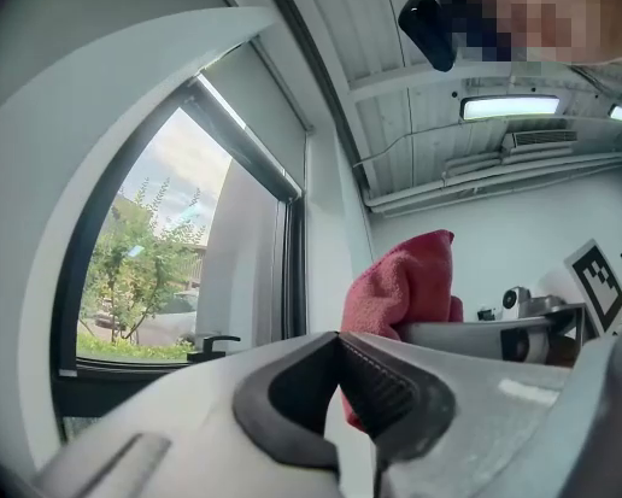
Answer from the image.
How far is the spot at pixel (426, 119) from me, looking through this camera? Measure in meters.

~1.34 meters

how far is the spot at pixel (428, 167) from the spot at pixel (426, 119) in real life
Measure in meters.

~0.72 meters

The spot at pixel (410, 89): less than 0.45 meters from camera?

nope

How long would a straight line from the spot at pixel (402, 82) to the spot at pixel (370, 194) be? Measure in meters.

~1.33 meters

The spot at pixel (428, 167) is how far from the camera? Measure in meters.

~1.90 meters

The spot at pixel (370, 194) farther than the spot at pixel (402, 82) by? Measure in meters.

~1.22 meters

